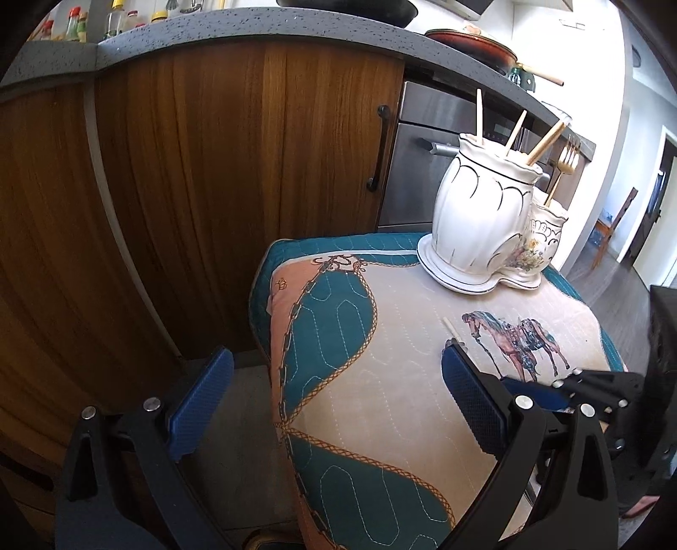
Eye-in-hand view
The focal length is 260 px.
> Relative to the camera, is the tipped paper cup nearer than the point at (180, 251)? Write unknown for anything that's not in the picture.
unknown
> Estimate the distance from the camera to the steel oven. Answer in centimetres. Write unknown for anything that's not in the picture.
43.3 cm
